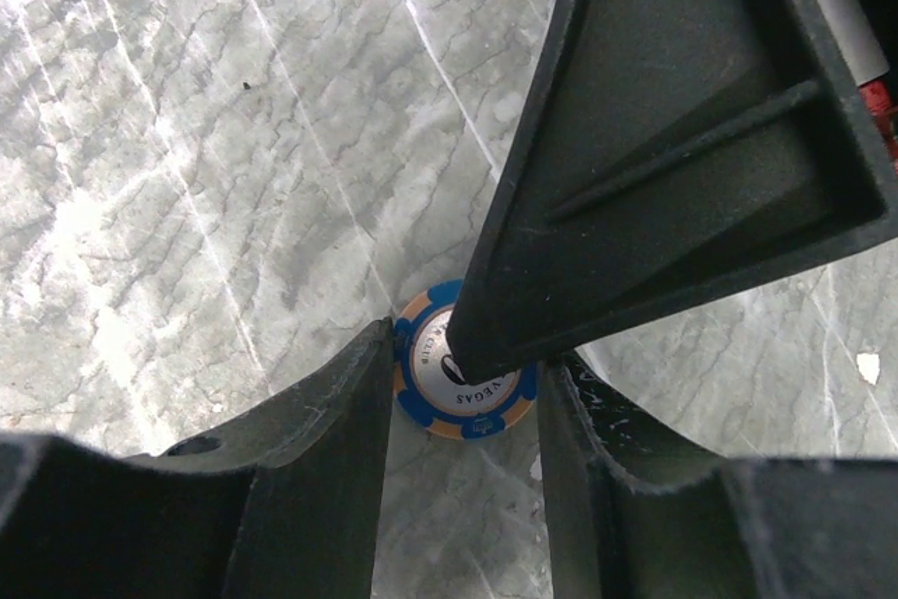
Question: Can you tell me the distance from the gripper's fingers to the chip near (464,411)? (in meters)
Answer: Approx. 0.02 m.

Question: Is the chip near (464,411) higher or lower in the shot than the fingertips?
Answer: Lower.

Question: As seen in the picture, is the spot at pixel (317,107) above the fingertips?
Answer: Yes.

